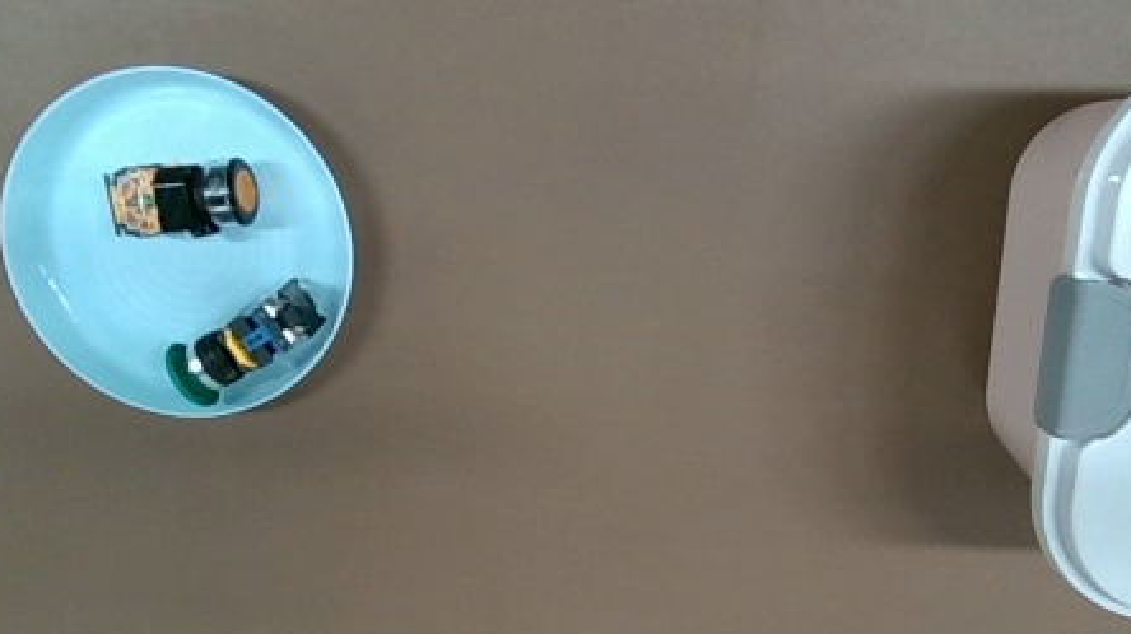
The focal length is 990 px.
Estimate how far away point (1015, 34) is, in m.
0.498
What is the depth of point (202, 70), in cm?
51.1
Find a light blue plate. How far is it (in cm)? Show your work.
Pixel: (105, 296)
Opposite edges: (46, 111), (305, 370)
Apparent size = √((305 - 46)² + (370 - 111)²) = 366 px
Real size ≈ 18.5 cm
Depth = focal length · real size / apparent size = 990 · 18.5 / 366 = 50.0 cm
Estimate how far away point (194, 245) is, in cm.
53.2
